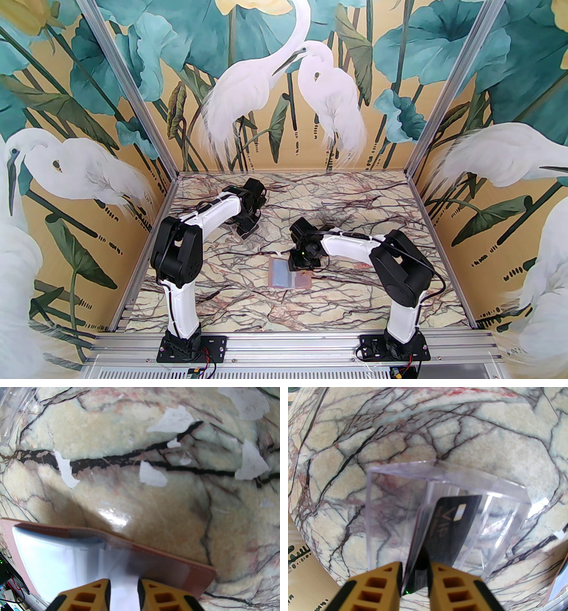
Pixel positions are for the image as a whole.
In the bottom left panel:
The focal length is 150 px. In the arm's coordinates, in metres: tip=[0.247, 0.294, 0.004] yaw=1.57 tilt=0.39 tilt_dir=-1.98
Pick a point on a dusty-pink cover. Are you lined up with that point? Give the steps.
Dusty-pink cover: pixel (186, 568)
Where the gripper would land: (129, 573)
Error right in the picture ~ 0.036 m
Error up in the picture ~ 0.012 m
Picture right, in the arm's axes = (cos(yaw), sin(yaw)) = (cos(1.57), sin(1.57)) = (0.001, 1.000)
Picture up, in the arm's axes = (-sin(yaw), cos(yaw)) = (-1.000, 0.001)
Move = error right * picture right + error up * picture up = 0.036 * (0.001, 1.000) + 0.012 * (-1.000, 0.001) = (-0.012, 0.036) m
Goal = tip + move = (0.247, 0.294) + (-0.012, 0.036) = (0.235, 0.330) m
Length of the move = sqrt((-0.012)**2 + 0.036**2) = 0.038 m
Lined up (within 0.02 m)? 0.038 >= 0.02, so no
